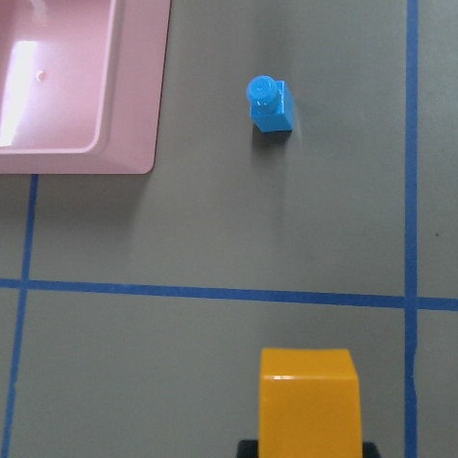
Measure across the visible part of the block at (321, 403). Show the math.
Actual size ≈ 3.2 cm
Endpoints: (259, 403), (359, 403)
Size in the image = 359 - 259 = 100 px
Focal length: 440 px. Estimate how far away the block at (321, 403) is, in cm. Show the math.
Depth = focal length * actual size / size in the image = 440 * 3.2 / 100 = 14.1 cm
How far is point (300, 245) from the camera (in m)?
0.40
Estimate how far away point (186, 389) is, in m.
0.41
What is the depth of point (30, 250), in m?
0.47
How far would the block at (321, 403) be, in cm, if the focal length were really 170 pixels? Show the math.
Depth = focal length * actual size / size in the image = 170 * 3.2 / 100 = 5.4 cm
